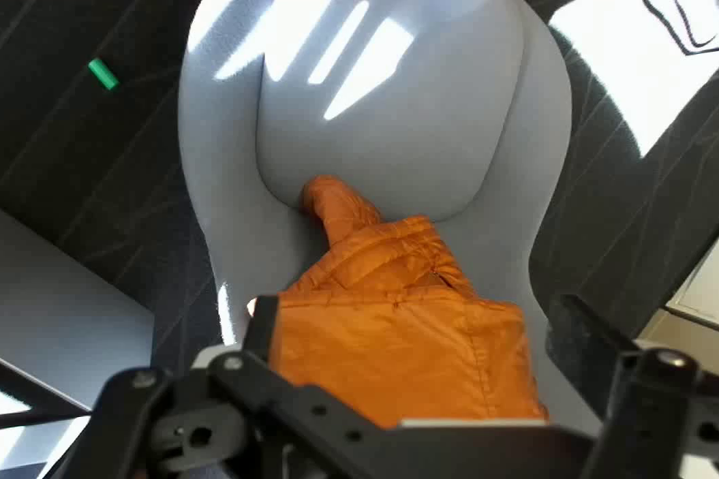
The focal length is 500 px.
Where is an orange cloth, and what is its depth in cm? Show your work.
Position in the image: (391, 336)
Endpoints: (301, 277), (532, 378)
Span in the image = sqrt((532 - 301)**2 + (378 - 277)**2) = 252 px
Actual span ~ 29.5 cm
Distance = focal length * actual span / span in the image = 500 * 29.5 / 252 = 58.5 cm
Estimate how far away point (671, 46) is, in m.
1.64
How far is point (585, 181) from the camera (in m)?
1.70
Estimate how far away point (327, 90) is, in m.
0.72
